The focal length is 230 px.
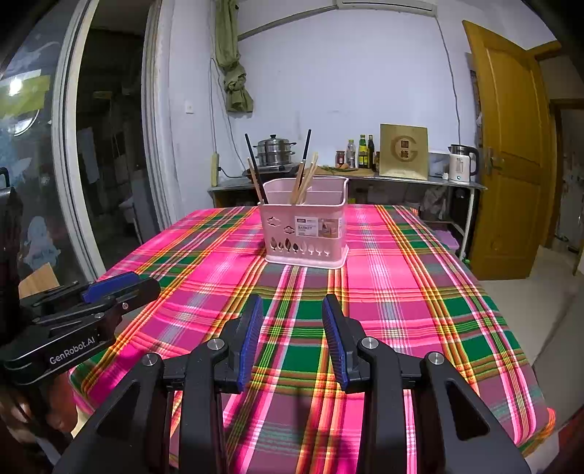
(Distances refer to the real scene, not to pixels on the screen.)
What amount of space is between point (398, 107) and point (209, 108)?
137.8 centimetres

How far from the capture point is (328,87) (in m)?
1.38

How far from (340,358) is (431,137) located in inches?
71.98

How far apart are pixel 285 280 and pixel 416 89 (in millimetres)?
1752

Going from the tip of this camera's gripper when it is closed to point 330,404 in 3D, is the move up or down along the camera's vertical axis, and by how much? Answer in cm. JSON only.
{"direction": "down", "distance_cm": 10.7}

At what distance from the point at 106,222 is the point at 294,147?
2.67 metres

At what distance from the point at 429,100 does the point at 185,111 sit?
1721 mm

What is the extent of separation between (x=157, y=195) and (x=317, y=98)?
134.4 centimetres

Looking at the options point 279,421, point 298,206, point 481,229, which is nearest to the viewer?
point 279,421

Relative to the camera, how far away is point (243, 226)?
60.5 centimetres

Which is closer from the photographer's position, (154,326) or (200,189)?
(154,326)

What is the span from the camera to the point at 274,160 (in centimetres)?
143.9

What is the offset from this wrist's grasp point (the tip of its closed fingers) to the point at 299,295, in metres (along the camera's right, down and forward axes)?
(0.011, 0.036, 0.187)

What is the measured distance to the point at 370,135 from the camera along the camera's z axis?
4.705 ft

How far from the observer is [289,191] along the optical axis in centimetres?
43.8

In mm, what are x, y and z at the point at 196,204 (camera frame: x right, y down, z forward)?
(-620, -264, 1374)

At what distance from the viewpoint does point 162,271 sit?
40.2 cm

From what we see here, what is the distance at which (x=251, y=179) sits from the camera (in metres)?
1.43

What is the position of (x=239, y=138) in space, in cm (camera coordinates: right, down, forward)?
(-43.4, -90.3, 172.8)

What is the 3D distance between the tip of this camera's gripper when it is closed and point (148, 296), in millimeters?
111

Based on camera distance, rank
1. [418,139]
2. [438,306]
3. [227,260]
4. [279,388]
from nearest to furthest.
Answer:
[279,388] < [438,306] < [227,260] < [418,139]

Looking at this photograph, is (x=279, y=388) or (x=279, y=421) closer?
(x=279, y=421)

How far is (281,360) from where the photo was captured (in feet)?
0.70

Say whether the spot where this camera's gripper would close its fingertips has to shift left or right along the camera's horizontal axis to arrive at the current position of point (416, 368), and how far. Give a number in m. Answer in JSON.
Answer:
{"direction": "right", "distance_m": 0.045}

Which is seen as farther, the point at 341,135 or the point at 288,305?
the point at 341,135

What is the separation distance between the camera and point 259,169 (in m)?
1.41

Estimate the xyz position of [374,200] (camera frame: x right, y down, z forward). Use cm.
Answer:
(61.1, -32.4, 153.6)
